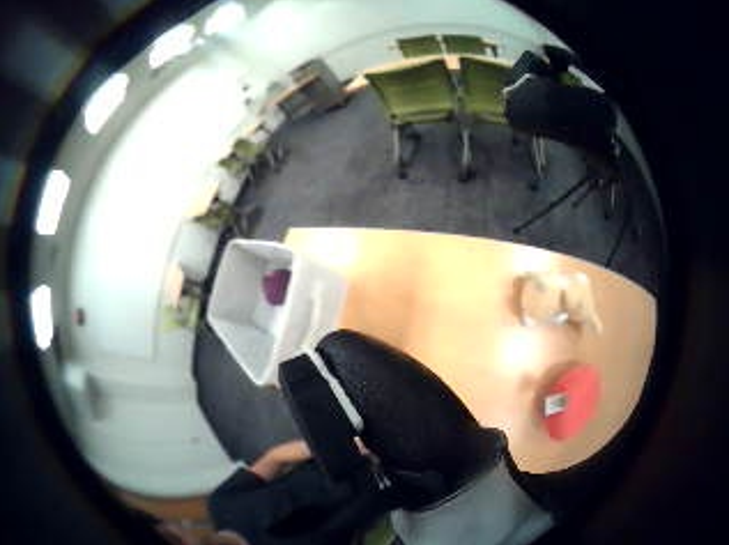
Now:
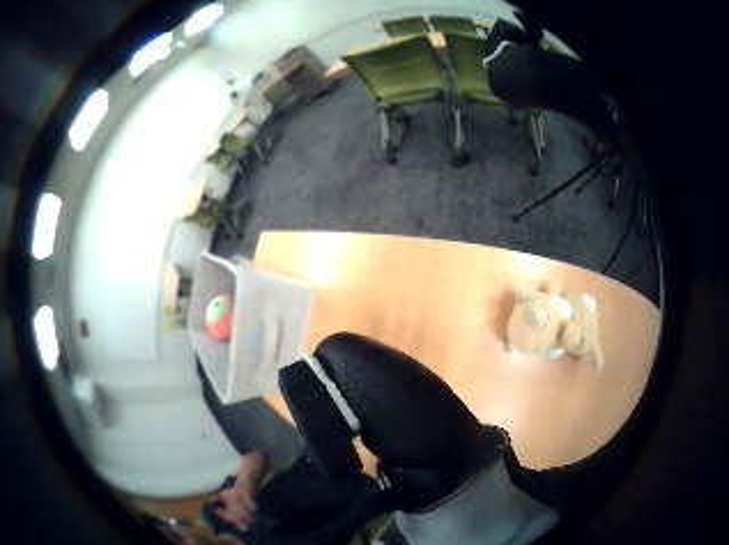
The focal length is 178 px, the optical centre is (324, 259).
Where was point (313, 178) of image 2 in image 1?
[325, 187]
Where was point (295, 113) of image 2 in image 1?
[308, 125]
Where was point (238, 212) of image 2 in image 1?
[246, 217]
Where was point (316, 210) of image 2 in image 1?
[327, 217]
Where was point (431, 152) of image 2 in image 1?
[439, 169]
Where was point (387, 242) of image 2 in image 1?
[417, 235]
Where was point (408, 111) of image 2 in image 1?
[419, 129]
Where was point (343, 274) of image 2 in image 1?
[378, 262]
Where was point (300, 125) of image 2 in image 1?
[312, 136]
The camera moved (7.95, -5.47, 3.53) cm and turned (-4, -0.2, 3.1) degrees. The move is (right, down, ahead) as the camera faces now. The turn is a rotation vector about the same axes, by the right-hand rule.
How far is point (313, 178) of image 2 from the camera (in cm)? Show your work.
In image 1: (325, 187)
Lens distortion: small
Without the rotation = (325, 187) rotated by (4, 0.2, -3.1) degrees = (321, 172)
Parallax in x = 321 - 313 = 8 px, too small to triangulate
Depth by eye ≈ 166.8 cm
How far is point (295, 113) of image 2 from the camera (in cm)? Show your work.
In image 1: (308, 125)
Lens distortion: too large to triangulate
Depth by eye ≈ 247.0 cm
